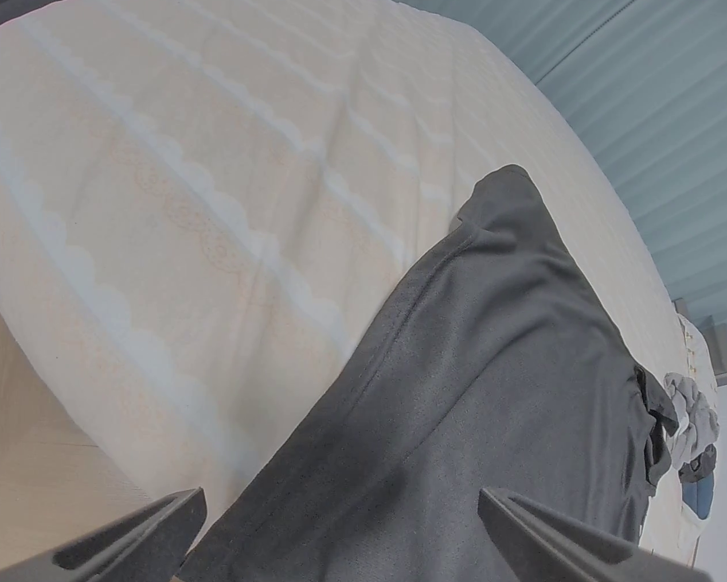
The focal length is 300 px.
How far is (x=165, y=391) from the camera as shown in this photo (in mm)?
105

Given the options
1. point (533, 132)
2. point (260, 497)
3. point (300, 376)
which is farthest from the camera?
point (533, 132)

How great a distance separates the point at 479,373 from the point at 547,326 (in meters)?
0.124

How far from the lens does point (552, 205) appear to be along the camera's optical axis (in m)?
0.388

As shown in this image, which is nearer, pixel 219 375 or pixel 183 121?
pixel 219 375

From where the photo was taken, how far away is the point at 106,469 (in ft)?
0.291

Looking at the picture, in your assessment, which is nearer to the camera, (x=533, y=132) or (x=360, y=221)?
(x=360, y=221)

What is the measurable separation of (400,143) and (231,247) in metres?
0.176

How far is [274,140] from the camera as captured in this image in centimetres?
18.5

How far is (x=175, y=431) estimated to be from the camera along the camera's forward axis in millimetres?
101

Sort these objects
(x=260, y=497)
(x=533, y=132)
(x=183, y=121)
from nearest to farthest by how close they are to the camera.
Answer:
(x=260, y=497) < (x=183, y=121) < (x=533, y=132)

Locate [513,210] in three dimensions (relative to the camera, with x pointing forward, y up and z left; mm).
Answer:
(261, 77, -137)

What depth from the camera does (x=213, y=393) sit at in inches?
4.44

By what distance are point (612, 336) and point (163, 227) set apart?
0.478 m

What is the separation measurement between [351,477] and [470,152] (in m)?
0.325

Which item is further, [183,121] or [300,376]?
[183,121]

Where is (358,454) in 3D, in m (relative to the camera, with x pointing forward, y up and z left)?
(0.120, -0.073, 0.002)

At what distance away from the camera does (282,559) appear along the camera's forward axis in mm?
95

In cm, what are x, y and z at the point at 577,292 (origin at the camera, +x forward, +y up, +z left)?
(30.8, 0.7, -24.7)

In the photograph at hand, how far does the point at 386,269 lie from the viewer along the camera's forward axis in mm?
185

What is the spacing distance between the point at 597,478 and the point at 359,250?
328 millimetres

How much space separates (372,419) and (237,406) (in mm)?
63

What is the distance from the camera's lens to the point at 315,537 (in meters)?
0.101
